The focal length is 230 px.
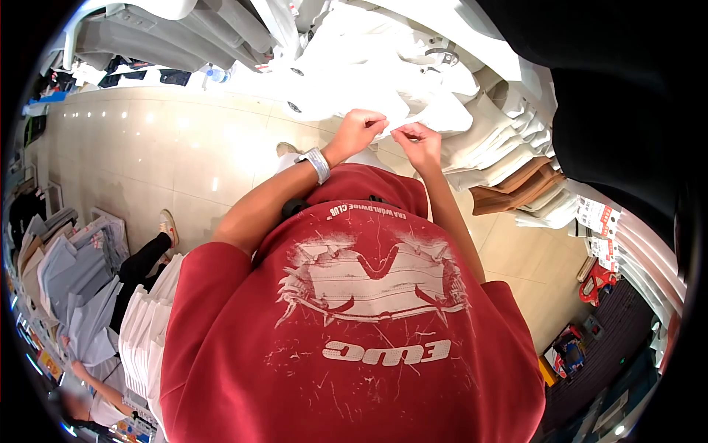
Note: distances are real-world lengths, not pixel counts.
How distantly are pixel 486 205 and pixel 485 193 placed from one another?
0.149 ft

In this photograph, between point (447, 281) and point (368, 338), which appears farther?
point (447, 281)

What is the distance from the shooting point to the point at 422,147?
1.221 feet

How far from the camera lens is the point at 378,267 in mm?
237

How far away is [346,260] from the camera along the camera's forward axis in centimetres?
25.3

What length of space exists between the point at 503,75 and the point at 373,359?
31.2 cm

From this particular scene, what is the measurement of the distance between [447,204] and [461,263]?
149 millimetres

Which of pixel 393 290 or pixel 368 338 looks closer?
pixel 368 338

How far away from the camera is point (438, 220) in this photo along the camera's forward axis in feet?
1.31

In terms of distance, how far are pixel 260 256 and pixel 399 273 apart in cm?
20.7

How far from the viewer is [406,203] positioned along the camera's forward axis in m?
0.38

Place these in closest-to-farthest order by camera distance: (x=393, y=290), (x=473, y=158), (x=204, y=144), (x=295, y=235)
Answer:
1. (x=393, y=290)
2. (x=295, y=235)
3. (x=473, y=158)
4. (x=204, y=144)

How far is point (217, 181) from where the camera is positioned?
123.7 cm

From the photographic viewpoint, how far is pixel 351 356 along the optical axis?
0.17 metres

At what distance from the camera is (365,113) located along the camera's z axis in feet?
1.18

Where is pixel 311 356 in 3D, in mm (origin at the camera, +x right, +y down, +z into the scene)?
(-31, 104, 156)

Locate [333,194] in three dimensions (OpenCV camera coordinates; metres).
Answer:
(-0.026, -0.047, 0.337)

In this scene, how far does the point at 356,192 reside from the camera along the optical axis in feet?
1.10

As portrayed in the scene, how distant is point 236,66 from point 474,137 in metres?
1.20

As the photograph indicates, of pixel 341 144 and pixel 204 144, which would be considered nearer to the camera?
pixel 341 144

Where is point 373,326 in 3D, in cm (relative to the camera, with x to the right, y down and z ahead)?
(2.1, 9.6, 20.1)

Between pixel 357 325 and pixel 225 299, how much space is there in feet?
0.45

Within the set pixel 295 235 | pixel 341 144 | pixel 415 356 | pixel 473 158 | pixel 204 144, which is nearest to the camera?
pixel 415 356
